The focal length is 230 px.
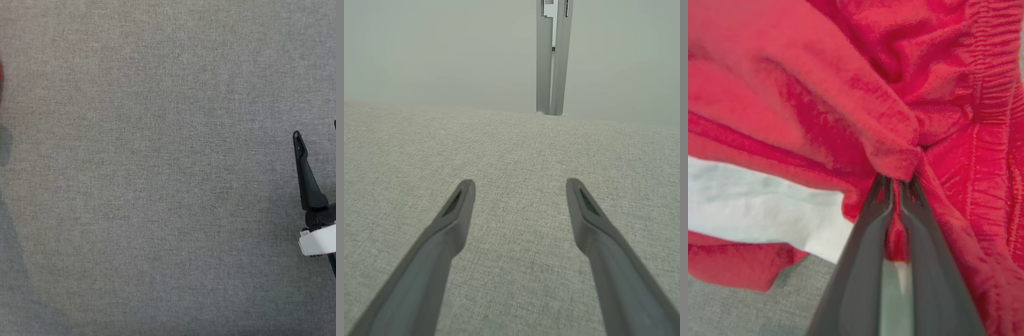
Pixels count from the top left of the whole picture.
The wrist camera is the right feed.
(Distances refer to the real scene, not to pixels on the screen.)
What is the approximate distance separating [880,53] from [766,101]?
0.045 metres

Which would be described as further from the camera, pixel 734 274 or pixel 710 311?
pixel 710 311

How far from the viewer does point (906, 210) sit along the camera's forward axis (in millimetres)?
77

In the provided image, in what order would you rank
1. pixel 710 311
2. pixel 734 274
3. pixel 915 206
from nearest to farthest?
pixel 915 206 → pixel 734 274 → pixel 710 311

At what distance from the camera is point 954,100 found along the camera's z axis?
0.092m

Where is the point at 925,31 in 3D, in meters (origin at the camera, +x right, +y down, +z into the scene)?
(0.025, -0.049, 0.077)

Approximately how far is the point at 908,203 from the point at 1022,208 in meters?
0.061

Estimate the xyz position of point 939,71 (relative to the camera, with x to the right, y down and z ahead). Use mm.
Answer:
(32, -37, 83)

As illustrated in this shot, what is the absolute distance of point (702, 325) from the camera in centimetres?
13.9

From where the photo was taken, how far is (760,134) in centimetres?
8.8

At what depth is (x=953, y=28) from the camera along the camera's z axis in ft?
0.249

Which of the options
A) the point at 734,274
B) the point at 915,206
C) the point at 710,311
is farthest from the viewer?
the point at 710,311

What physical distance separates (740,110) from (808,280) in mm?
89

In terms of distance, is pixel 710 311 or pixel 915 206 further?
pixel 710 311

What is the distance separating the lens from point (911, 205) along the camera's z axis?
0.080 metres

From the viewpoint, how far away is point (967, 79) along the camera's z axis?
8.5cm

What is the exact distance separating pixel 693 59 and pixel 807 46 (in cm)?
4.7

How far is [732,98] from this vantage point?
0.304ft

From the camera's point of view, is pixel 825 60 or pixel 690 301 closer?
pixel 825 60

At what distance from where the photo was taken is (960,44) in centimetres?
7.9

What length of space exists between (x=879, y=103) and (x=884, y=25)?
2.6cm

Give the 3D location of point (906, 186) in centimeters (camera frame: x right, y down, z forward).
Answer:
(2.0, 0.7, 9.0)

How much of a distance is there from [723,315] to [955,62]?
17.4 cm
